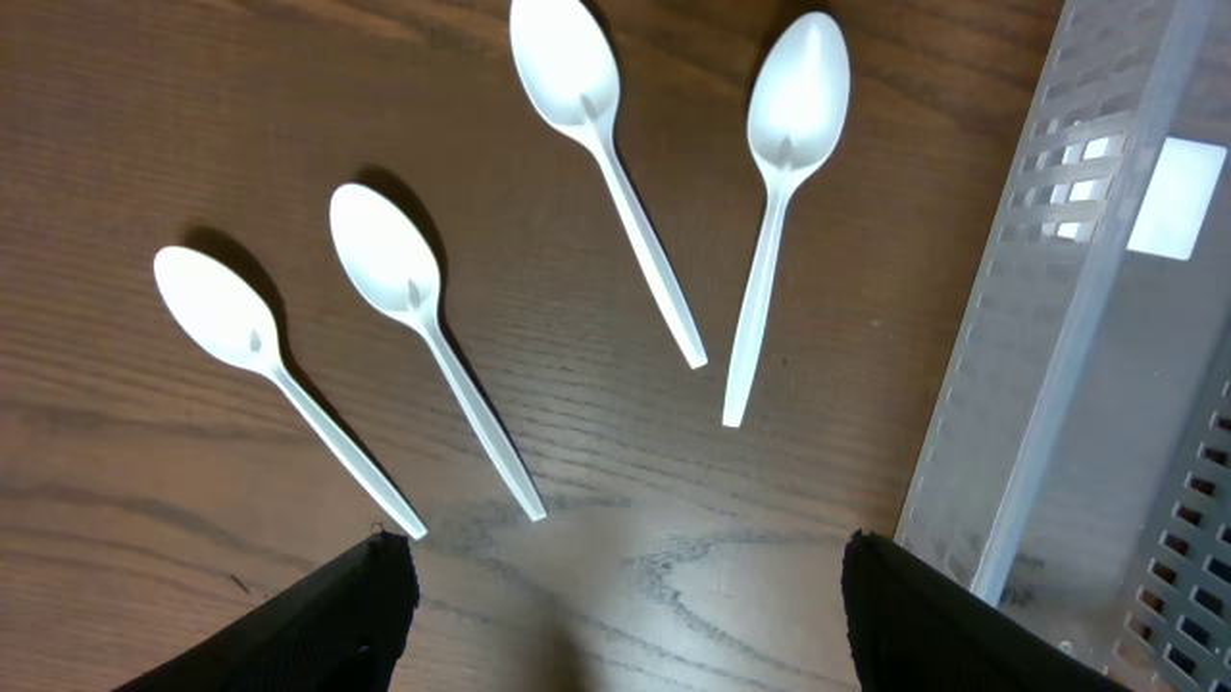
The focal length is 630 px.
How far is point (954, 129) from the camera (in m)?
0.25
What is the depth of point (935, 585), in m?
0.07
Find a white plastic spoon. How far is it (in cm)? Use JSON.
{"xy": [220, 310], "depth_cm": 27.3}
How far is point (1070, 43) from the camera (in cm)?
23.5
